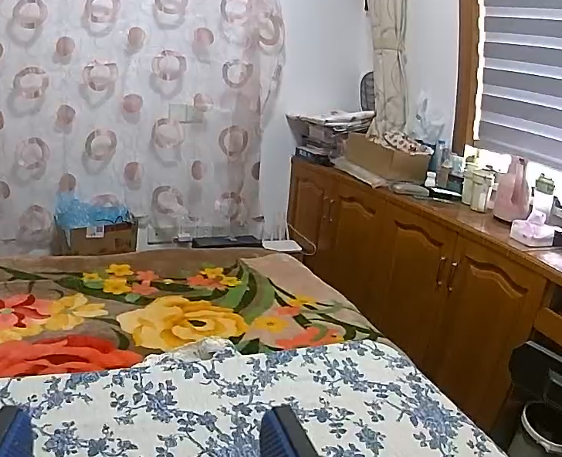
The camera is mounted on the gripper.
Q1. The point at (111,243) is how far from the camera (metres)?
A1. Approximately 1.90m

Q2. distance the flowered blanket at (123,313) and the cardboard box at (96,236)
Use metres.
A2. Approximately 0.80m

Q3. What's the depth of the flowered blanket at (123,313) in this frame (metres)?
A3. Approximately 1.17m

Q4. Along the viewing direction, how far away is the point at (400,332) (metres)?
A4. Approximately 1.82m

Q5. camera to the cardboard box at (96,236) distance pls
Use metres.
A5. Approximately 1.86m

